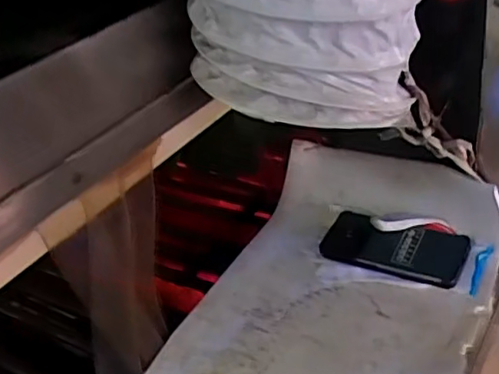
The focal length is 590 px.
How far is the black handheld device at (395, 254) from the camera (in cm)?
69.4
